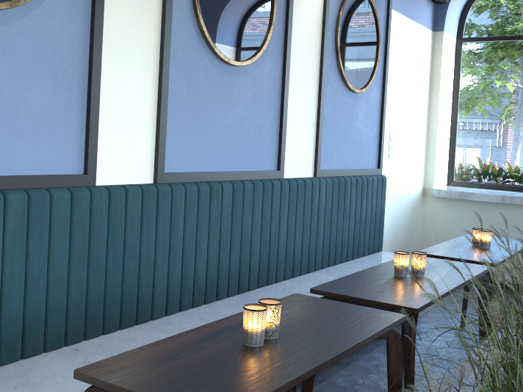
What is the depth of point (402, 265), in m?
3.27
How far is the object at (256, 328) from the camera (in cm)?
207.3
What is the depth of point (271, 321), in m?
2.12
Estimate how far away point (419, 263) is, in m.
3.30
